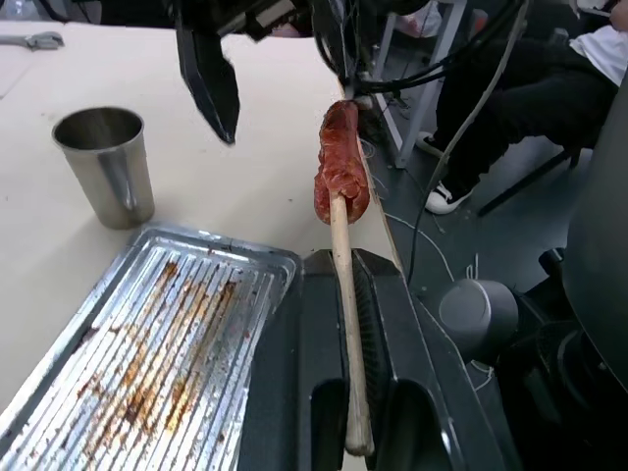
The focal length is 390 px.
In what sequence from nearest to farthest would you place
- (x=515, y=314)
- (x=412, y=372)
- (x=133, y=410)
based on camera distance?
(x=412, y=372), (x=133, y=410), (x=515, y=314)

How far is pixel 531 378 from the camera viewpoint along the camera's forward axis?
15.51 inches

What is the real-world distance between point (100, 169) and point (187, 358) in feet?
0.533

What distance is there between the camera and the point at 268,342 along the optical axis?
66 mm

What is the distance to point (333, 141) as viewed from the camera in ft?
0.449

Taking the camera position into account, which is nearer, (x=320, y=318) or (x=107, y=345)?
(x=320, y=318)

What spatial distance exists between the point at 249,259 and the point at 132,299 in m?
0.097

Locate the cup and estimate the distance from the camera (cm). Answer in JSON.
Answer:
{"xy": [104, 164], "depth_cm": 29.8}

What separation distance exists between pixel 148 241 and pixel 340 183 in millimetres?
268

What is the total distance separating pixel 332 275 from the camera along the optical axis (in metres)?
0.078

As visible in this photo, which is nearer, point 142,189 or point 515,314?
point 142,189

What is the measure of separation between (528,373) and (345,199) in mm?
386

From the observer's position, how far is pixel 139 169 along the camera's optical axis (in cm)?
32.4

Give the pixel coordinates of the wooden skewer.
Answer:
(347, 324)

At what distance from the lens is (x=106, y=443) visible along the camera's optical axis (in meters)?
0.223

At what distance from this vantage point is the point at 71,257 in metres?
0.321

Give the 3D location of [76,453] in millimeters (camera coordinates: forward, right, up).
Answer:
(217, -134, -124)

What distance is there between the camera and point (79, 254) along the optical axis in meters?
0.325

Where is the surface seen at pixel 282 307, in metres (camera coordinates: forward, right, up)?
(0.072, -0.005, -0.013)
